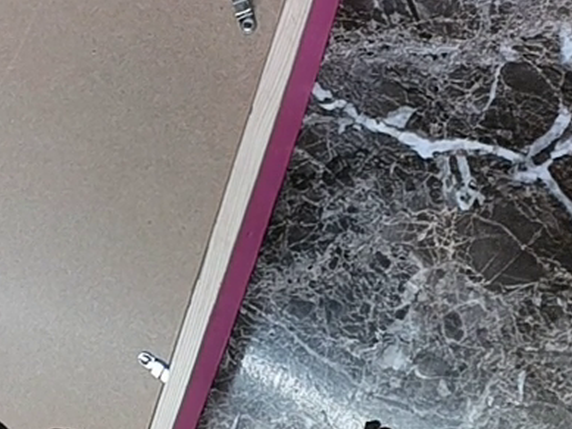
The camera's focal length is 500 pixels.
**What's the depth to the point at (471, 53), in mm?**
Looking through the camera, the point at (471, 53) is about 181 mm away.

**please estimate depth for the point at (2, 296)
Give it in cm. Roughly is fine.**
Measured from the camera, the point at (2, 296) is 28 cm away.

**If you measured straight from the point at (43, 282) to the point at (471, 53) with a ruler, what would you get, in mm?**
The vector from the point at (43, 282) to the point at (471, 53) has a length of 248 mm.

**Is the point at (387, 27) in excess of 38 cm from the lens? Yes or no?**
No.

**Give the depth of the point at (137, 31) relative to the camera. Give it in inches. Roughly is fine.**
The range from the camera to the point at (137, 31) is 9 in.

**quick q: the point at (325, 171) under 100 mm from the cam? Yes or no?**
No.

